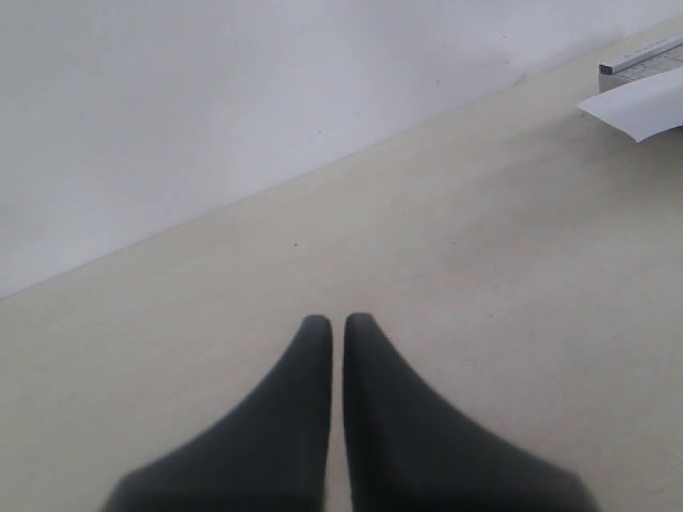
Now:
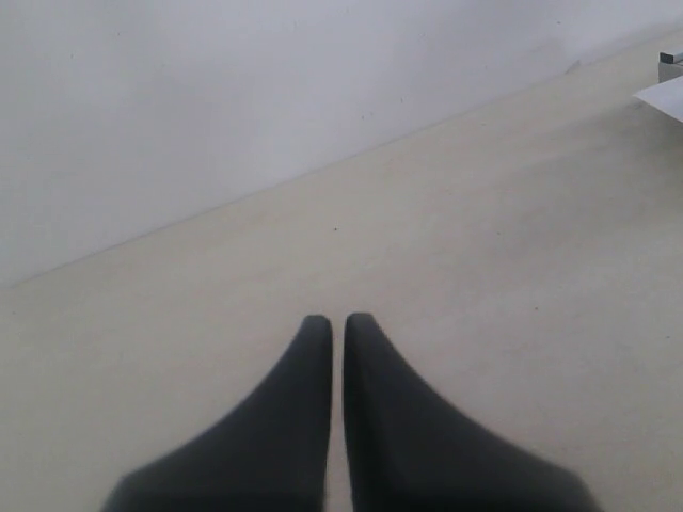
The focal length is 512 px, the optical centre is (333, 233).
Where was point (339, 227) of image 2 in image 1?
[299, 244]
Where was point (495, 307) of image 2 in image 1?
[454, 318]
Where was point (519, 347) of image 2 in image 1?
[478, 356]
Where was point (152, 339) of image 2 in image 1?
[107, 369]
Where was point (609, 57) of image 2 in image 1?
[552, 69]
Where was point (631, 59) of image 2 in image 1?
[572, 71]
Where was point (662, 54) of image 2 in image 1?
[601, 66]
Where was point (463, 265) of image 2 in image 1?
[422, 276]
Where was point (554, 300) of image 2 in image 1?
[509, 307]
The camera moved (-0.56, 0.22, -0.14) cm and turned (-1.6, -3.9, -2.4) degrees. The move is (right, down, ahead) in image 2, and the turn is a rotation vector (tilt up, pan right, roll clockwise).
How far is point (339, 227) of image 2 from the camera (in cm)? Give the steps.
In image 1: (299, 244)
Lens distortion: small
Without the rotation = (299, 244) rotated by (1.6, 3.9, 2.4) degrees = (334, 229)
Parallax in x = 334 - 339 = -5 px, too small to triangulate
Estimated depth ~ 54.5 cm
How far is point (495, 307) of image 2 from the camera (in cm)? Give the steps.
In image 1: (454, 318)
Lens distortion: small
Without the rotation = (454, 318) rotated by (1.6, 3.9, 2.4) degrees = (487, 311)
Parallax in x = 487 - 495 = -8 px, too small to triangulate
Estimated depth ~ 38.1 cm
